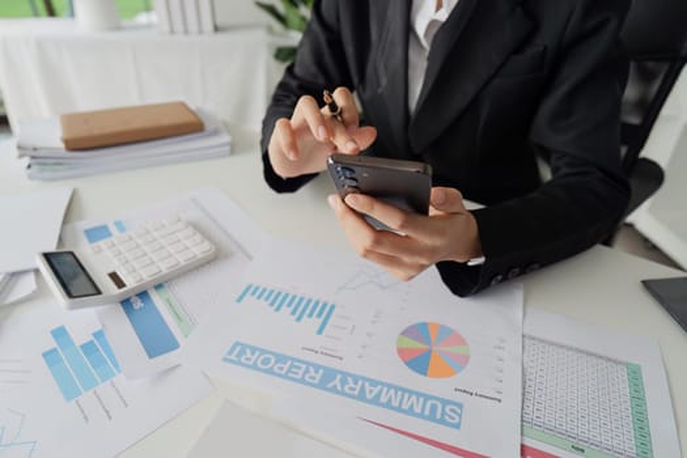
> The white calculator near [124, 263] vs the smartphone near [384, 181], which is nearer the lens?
smartphone
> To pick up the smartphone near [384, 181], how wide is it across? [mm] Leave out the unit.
62
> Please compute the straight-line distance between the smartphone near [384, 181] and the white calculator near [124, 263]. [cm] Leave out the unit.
32.3
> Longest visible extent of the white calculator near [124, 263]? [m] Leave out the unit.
0.189
